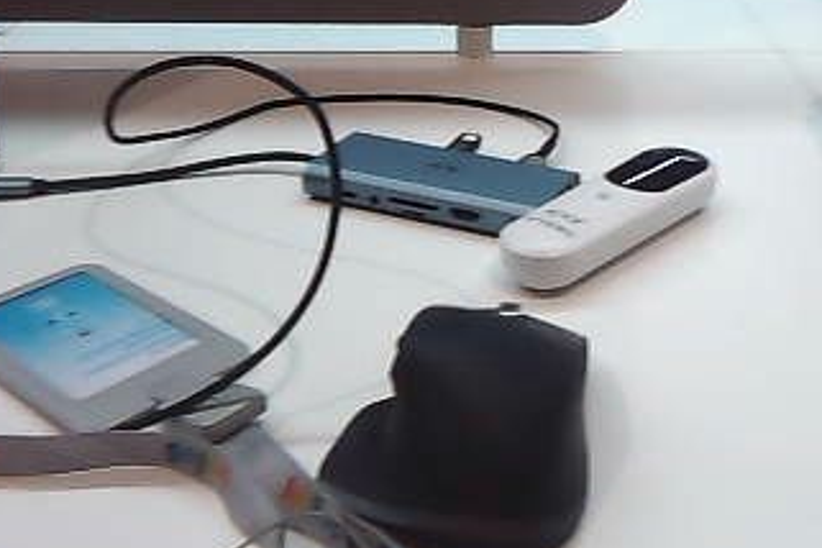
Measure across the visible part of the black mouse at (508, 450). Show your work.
Actual span ≈ 7.1 cm
Edges: (390, 376), (587, 500)
Span in the image = √((587 - 390)² + (500 - 376)²) = 233 px
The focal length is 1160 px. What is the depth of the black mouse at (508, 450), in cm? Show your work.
Distance = focal length × actual span / span in the image = 1160 × 7.1 / 233 = 35.3 cm
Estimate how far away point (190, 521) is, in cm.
35.0
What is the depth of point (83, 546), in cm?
33.9
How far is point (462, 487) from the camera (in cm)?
33.6
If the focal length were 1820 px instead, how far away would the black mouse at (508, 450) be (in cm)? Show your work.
Distance = focal length × actual span / span in the image = 1820 × 7.1 / 233 = 55.5 cm
